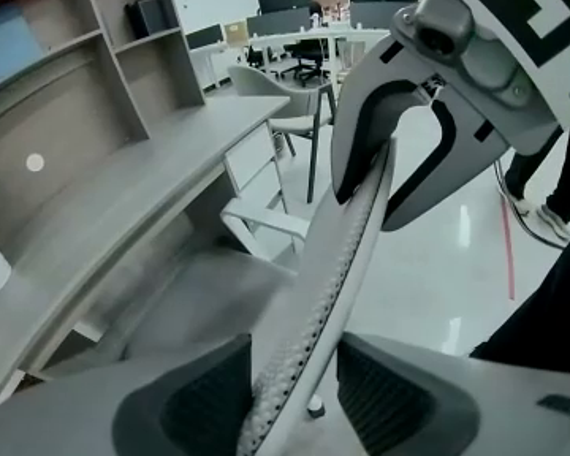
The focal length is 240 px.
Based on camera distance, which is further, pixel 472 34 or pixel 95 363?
pixel 95 363

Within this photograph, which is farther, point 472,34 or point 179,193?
point 179,193

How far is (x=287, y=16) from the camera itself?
2.028 meters

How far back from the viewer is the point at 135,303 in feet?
2.524

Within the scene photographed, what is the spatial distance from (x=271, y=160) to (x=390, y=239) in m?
0.731

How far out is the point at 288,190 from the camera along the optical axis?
60.42 inches

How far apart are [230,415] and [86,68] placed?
90.1 centimetres

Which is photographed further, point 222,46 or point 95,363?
point 222,46

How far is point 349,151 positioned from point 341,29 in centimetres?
264.9

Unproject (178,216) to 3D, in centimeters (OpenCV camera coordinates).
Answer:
(-44.9, -4.7, 95.3)

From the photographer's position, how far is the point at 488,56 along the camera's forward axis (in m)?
0.078

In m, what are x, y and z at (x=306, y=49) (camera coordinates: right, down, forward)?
(0.274, -2.331, 2.653)

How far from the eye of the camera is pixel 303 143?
6.251 feet

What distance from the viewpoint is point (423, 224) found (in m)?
1.165

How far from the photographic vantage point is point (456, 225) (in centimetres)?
112.1

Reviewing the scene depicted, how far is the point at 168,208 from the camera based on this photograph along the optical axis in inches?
19.37

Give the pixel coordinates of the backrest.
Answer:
[338,239]

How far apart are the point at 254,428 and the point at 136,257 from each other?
94.6 cm
